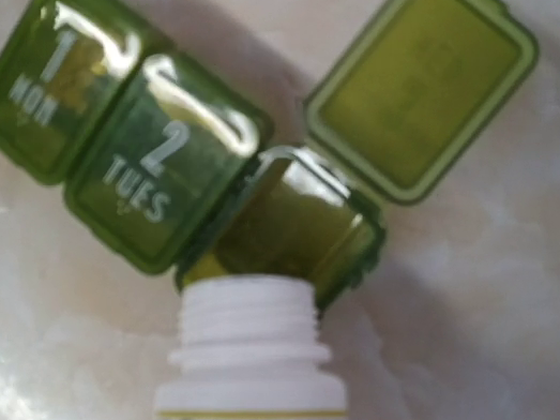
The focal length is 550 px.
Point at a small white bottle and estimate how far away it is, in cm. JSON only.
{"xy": [250, 356], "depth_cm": 8.4}
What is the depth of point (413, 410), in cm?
12.3
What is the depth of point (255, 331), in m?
0.09
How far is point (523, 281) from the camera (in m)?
0.13
